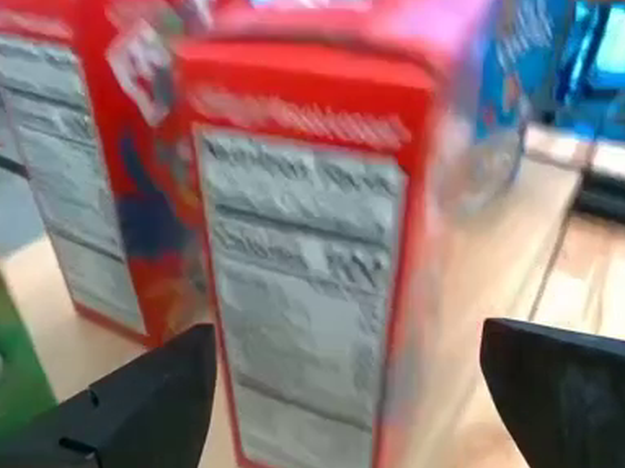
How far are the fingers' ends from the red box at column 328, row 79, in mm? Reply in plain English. The distance from the fingertips to the red box at column 328, row 79 is 56 mm.
